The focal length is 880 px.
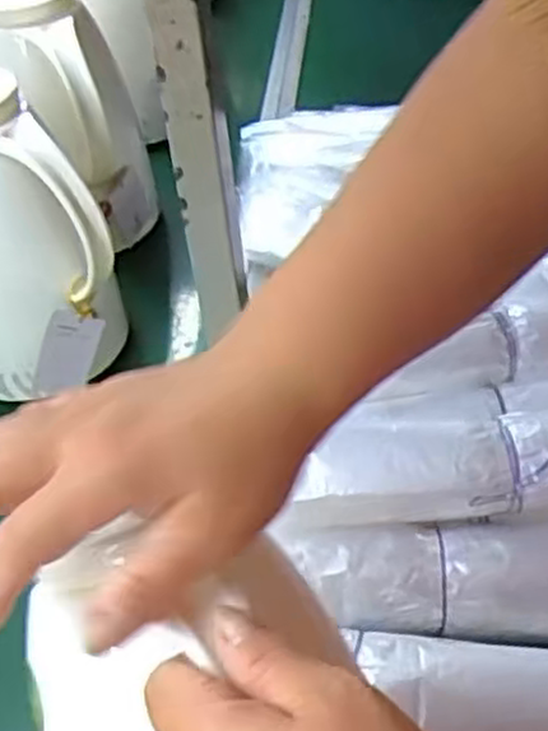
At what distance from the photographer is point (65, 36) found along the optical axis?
2.589ft

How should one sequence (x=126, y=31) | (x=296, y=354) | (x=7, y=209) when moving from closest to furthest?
(x=296, y=354) → (x=7, y=209) → (x=126, y=31)

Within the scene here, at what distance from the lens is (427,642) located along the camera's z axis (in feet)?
1.72

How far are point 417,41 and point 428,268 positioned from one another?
1.18 metres

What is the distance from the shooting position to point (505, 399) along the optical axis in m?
0.65

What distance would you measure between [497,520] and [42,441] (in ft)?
1.23

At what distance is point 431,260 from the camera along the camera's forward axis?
1.090ft

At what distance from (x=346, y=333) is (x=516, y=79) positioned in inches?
4.27

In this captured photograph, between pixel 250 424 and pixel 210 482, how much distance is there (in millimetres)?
24

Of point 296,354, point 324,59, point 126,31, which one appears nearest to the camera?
point 296,354

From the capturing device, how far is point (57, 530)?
28.6cm

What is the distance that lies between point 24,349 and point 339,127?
49.9cm

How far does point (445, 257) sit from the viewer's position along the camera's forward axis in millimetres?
335

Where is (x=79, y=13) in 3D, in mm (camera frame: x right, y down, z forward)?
(-177, -321, 822)

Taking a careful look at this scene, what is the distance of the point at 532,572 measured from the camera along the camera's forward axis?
559 mm

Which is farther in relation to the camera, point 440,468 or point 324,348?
point 440,468

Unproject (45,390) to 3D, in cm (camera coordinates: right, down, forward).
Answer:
(-19.5, 2.2, 75.7)

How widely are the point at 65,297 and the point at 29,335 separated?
4.5 centimetres

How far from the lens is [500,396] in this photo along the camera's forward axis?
651 mm

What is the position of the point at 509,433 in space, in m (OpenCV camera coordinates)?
(0.156, 0.045, 0.580)

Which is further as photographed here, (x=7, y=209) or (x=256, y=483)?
(x=7, y=209)

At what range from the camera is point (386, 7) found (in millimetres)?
1451
